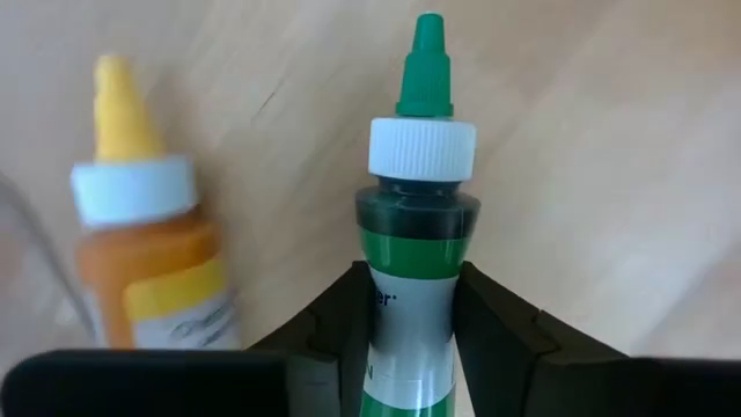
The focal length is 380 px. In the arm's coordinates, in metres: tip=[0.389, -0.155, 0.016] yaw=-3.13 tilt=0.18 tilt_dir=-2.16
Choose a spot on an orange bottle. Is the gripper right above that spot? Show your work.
Orange bottle: pixel (156, 272)
Where the gripper would land: (408, 277)
Error right in the picture ≈ -0.065 m
Error up in the picture ≈ 0.008 m
Picture right, in the arm's axes = (cos(yaw), sin(yaw)) = (cos(-3.13), sin(-3.13)) = (-1.000, -0.012)
Picture up, in the arm's axes = (-sin(yaw), cos(yaw)) = (0.012, -1.000)
Move = error right × picture right + error up × picture up = -0.065 × (-1.000, -0.012) + 0.008 × (0.012, -1.000) = (0.065, -0.007) m
Goal = tip + move = (0.389, -0.155) + (0.065, -0.007) = (0.454, -0.162) m
Distance to move = √(0.065² + (-0.007)²) = 0.065 m
Lined up (within 0.02 m)? 0.065 ≥ 0.02, so no
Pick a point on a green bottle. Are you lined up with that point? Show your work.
Green bottle: pixel (413, 278)
Where the gripper would land: (408, 277)
Error right in the picture ≈ -0.003 m
Error up in the picture ≈ 0.007 m
Picture right, in the arm's axes = (cos(yaw), sin(yaw)) = (cos(-3.13), sin(-3.13)) = (-1.000, -0.012)
Picture up, in the arm's axes = (-sin(yaw), cos(yaw)) = (0.012, -1.000)
Move = error right × picture right + error up × picture up = -0.003 × (-1.000, -0.012) + 0.007 × (0.012, -1.000) = (0.003, -0.007) m
Goal = tip + move = (0.389, -0.155) + (0.003, -0.007) = (0.392, -0.162) m
Distance to move = √(0.003² + (-0.007)²) = 0.008 m
Lined up (within 0.02 m)? 0.008 < 0.02, so yes
